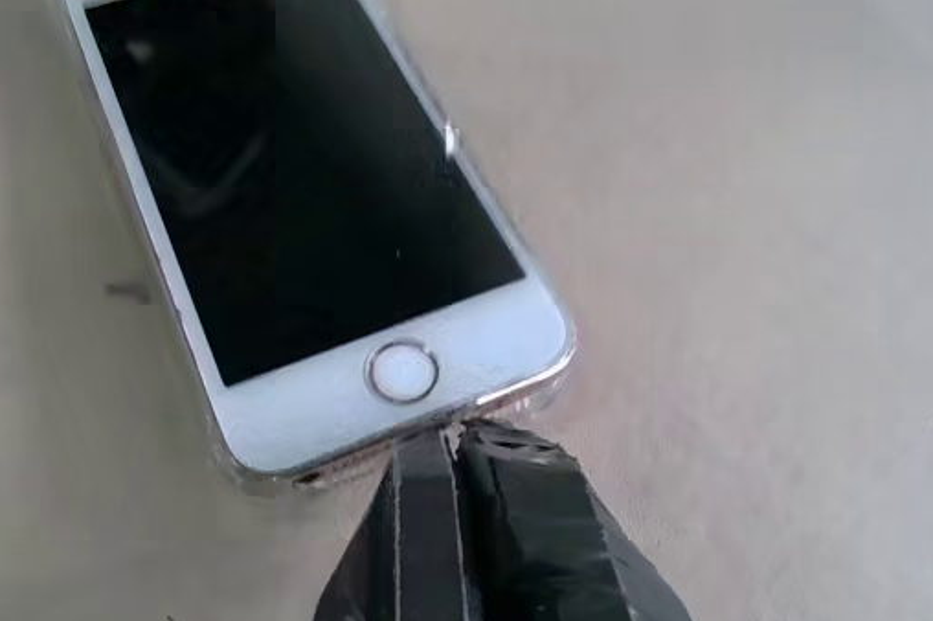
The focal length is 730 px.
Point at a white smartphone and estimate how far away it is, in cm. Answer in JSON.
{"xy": [359, 293], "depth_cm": 11.9}
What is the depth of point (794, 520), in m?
0.12
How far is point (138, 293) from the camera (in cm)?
12.8
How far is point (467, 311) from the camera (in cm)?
11.9
